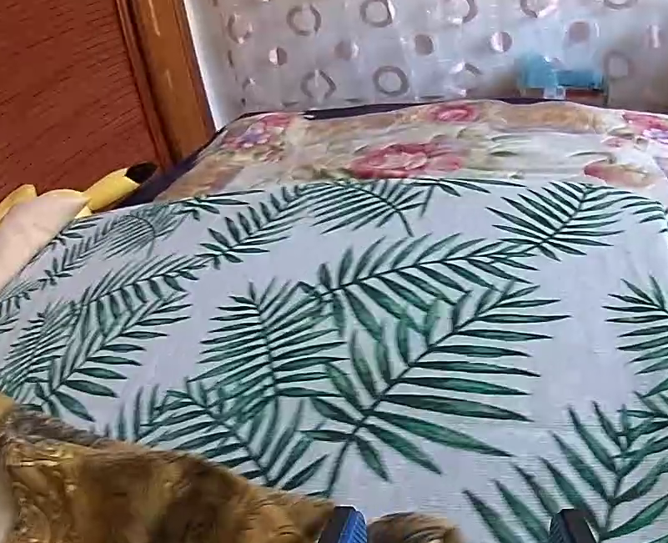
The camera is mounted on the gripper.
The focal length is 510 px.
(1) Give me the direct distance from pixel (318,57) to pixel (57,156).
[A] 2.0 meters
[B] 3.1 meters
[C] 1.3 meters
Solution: C
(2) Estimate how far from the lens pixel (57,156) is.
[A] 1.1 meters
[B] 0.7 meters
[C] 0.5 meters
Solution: A
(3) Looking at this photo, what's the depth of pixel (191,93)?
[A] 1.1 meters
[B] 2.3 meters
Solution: B
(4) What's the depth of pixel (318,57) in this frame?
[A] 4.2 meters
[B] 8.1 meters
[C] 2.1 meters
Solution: C
